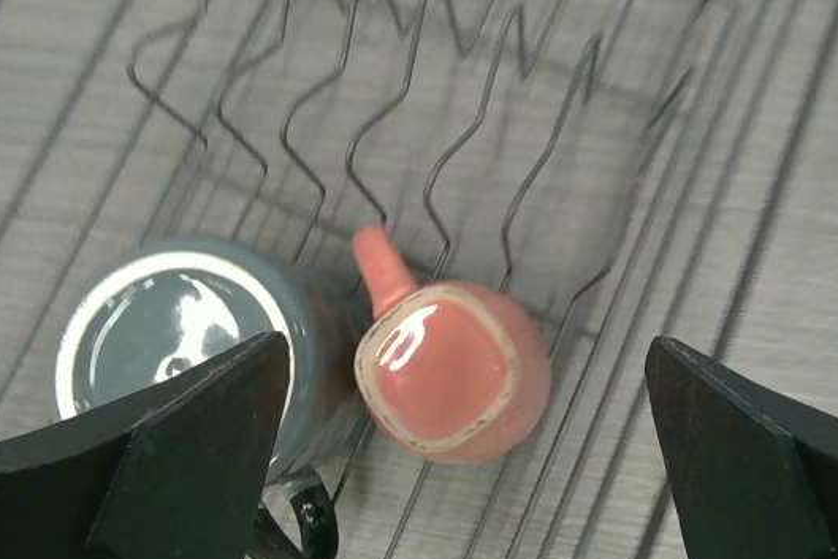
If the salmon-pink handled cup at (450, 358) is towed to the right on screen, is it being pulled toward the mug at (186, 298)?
no
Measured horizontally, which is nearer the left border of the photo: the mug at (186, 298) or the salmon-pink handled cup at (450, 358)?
the mug
